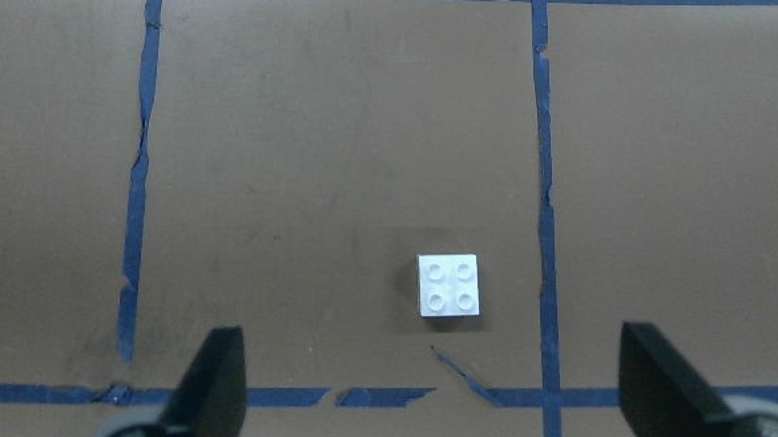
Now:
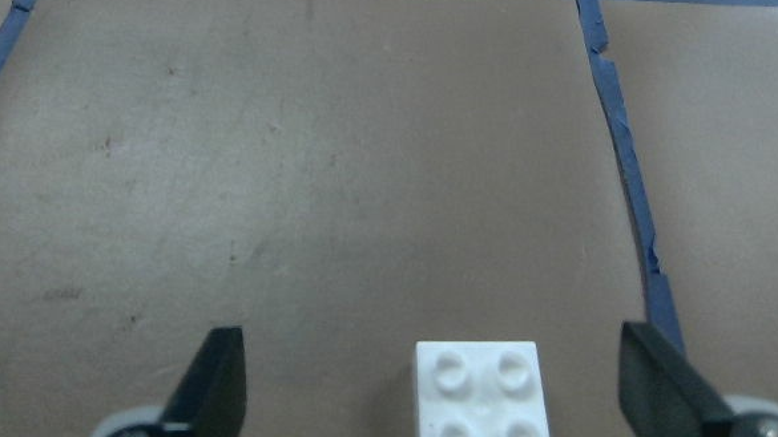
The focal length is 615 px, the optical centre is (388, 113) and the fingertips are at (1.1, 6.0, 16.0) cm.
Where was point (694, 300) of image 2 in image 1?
[566, 222]
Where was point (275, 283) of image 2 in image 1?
[344, 217]
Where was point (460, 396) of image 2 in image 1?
[439, 281]
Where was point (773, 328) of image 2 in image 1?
[605, 239]
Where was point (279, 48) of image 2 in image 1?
[330, 55]
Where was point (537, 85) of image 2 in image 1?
[497, 80]
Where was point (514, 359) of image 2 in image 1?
[465, 265]
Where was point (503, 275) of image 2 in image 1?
[464, 208]
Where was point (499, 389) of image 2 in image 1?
[457, 278]
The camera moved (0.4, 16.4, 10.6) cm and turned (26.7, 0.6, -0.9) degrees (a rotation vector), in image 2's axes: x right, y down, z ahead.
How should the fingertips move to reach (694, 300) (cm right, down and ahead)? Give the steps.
In image 1: (566, 222)
Lens distortion: small
Without the rotation = (566, 222) rotated by (-26.7, -0.6, 0.9) degrees = (594, 575)
Disparity in y = 575 - 300 = 275 px
Pixels from centre = 575 - 113 = 462 px
Depth = (focal length · move down - pixels from centre · move ahead) / disparity = (615 · 16.4 - 462 · 10.6) / 275 = (10086 - 4897.2) / 275 = 5188.8 / 275 = 18.9 cm
Right of the camera = (x - centre x) · depth / focal length = (694 - 388) · 18.9 / 615 = 9.4 cm
Down from the camera = (y - centre y) · depth / focal length = (300 - 113) · 18.9 / 615 = 5.7 cm
From the fingertips = (right, down, depth) - fingertips = (9.4, 5.7, 18.9) - (1.1, 6.0, 16.0) = (8.3, -0.3, 2.9) cm
Between the fingers? no
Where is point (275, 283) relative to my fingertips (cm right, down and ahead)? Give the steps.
In image 1: (344, 217)
Lens distortion: small
Without the rotation = (344, 217) rotated by (-26.7, -0.6, 0.9) degrees = (322, 564)
Disparity in y = 564 - 283 = 281 px
Pixels from centre = 564 - 113 = 451 px
Depth = (focal length · move down - pixels from centre · move ahead) / disparity = (615 · 16.4 - 451 · 10.6) / 281 = (10086 - 4780.6) / 281 = 5305.4 / 281 = 18.9 cm
Right of the camera = (x - centre x) · depth / focal length = (275 - 388) · 18.9 / 615 = -3.5 cm
Down from the camera = (y - centre y) · depth / focal length = (283 - 113) · 18.9 / 615 = 5.2 cm
From the fingertips = (right, down, depth) - fingertips = (-3.5, 5.2, 18.9) - (1.1, 6.0, 16.0) = (-4.6, -0.8, 2.9) cm
Between the fingers? no
